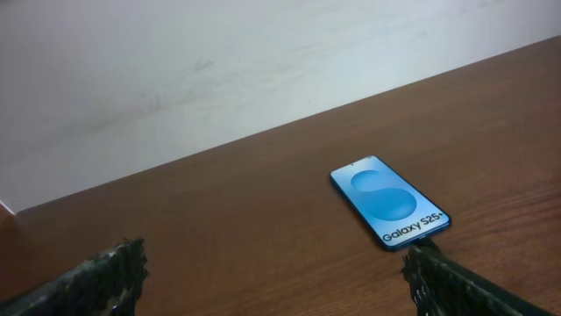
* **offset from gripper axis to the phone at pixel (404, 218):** right: 13.4 cm / down: 12.0 cm
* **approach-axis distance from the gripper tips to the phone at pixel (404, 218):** 17.7 cm
